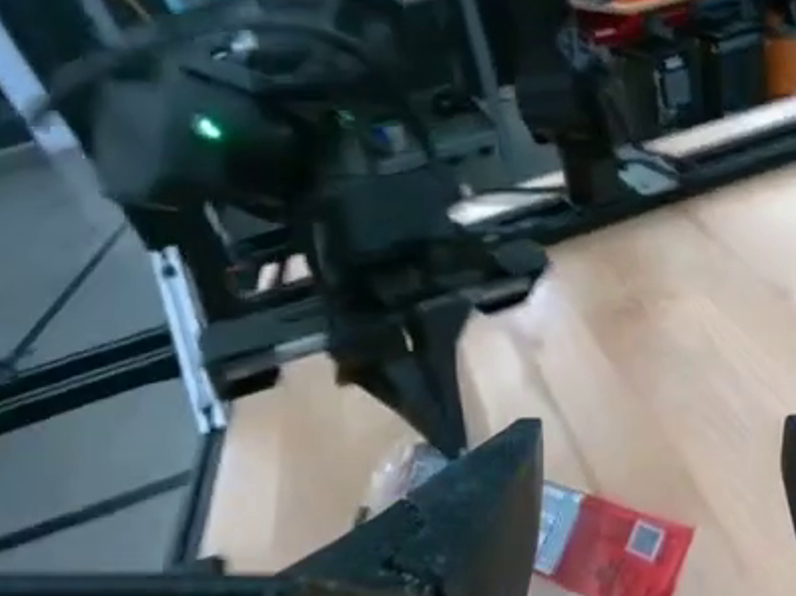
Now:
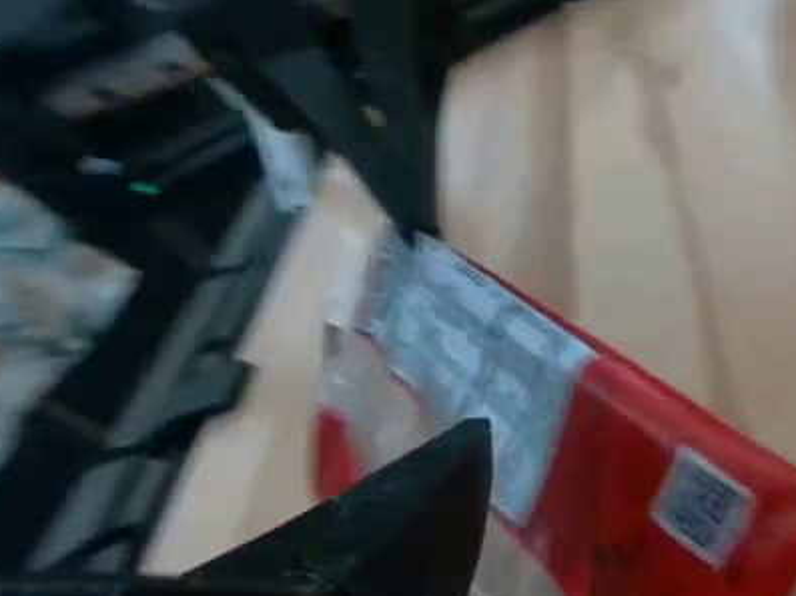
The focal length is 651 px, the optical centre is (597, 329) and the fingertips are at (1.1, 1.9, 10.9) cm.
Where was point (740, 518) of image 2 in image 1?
[660, 542]
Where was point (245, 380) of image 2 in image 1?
[222, 566]
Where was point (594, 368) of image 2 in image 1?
[589, 497]
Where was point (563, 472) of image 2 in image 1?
[574, 545]
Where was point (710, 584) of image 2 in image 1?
[651, 568]
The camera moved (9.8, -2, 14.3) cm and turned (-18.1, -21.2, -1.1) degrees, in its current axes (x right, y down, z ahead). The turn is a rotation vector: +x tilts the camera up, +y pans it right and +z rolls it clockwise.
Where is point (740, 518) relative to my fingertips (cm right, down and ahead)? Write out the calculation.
In image 1: (660, 542)
Lens distortion: small
With the camera's turn undone = (660, 542) rotated by (18.1, 21.2, 1.1) degrees = (913, 342)
Parallax in y = 342 - 518 = -176 px
Pixels from centre = 342 - 329 = 13 px
Depth = (focal length × move down - pixels from centre × move ahead) / parallax = (651 × (-2) - 13 × 14.3) / (-176) = (-1302 - 185.9) / (-176) = -1487.9 / (-176) = 8.5 cm
Right of the camera = (x - centre x) × depth / focal length = (740 - 597) × 8.5 / 651 = 1.9 cm
Down from the camera = (y - centre y) × depth / focal length = (518 - 329) × 8.5 / 651 = 2.5 cm
Offset = (right, down, depth) - fingertips = (1.9, 2.5, 8.5) - (1.1, 1.9, 10.9) = (0.8, 0.6, -2.4) cm
If I closed now, would that point be between the fingertips? maybe
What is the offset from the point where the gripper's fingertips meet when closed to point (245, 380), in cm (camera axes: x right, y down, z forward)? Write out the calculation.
In image 1: (222, 566)
Lens distortion: small
With the camera's turn undone = (222, 566) rotated by (18.1, 21.2, 1.1) degrees = (508, 330)
Parallax in x = 508 - 245 = 263 px
Pixels from centre = 508 - 597 = -89 px
Depth = (focal length × move right - pixels from centre × move ahead) / parallax = (651 × 9.8 - (-89) × 14.3) / 263 = (6379.8 - (-1272.7)) / 263 = 7652.5 / 263 = 29.1 cm
Right of the camera = (x - centre x) × depth / focal length = (245 - 597) × 29.1 / 651 = -15.7 cm
Down from the camera = (y - centre y) × depth / focal length = (380 - 329) × 29.1 / 651 = 2.3 cm
Offset = (right, down, depth) - fingertips = (-15.7, 2.3, 29.1) - (1.1, 1.9, 10.9) = (-16.8, 0.4, 18.2) cm
If I closed now, would that point be between the fingertips? no
